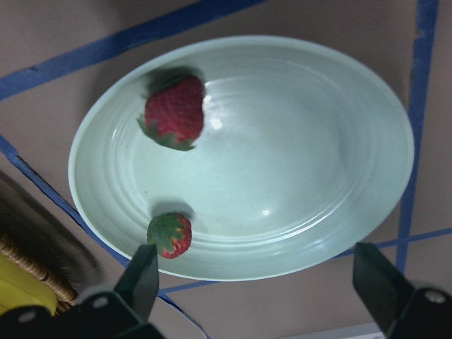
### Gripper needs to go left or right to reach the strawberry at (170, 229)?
Left

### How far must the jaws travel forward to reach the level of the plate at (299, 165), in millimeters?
57 mm

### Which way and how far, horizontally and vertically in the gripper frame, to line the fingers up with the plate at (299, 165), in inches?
Right 1.2 in, up 1.2 in

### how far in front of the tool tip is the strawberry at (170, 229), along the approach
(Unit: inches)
2.3 in

